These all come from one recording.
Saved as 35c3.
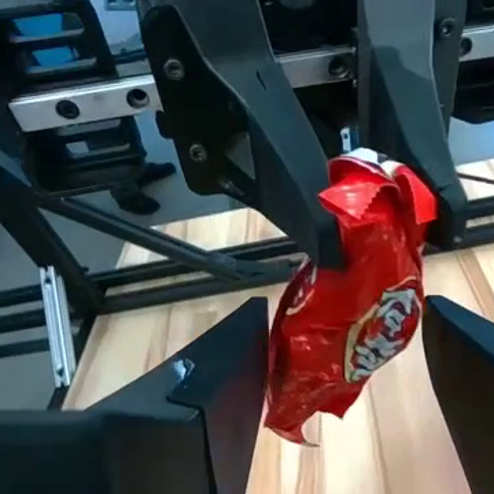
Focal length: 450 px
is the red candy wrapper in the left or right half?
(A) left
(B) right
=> B
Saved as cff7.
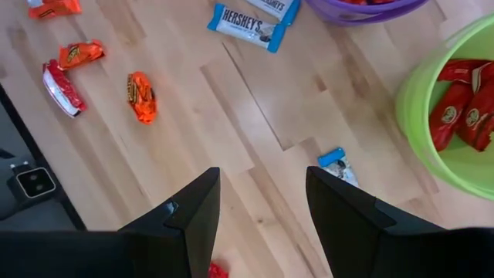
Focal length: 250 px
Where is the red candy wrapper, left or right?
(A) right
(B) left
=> B
